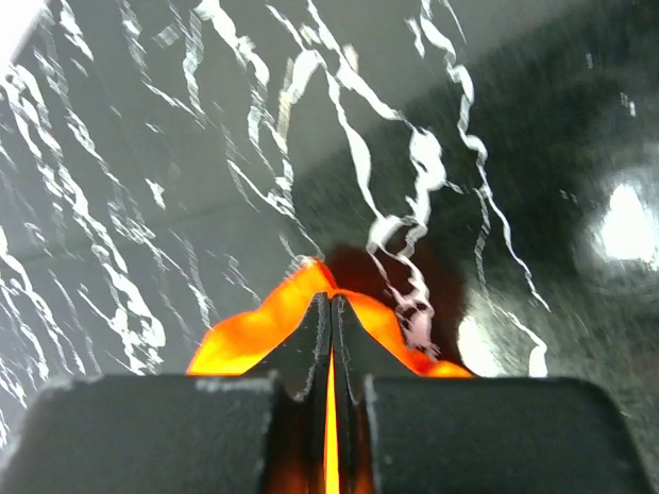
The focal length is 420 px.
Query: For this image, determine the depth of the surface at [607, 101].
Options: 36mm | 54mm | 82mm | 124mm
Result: 124mm
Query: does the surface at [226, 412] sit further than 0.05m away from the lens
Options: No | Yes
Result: No
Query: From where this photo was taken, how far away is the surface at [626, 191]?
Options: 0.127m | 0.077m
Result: 0.127m
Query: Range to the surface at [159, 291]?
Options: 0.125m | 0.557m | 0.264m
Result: 0.264m
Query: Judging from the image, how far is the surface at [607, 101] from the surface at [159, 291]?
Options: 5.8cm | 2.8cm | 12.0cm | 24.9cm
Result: 24.9cm
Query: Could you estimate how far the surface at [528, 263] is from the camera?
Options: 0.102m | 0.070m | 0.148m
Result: 0.148m
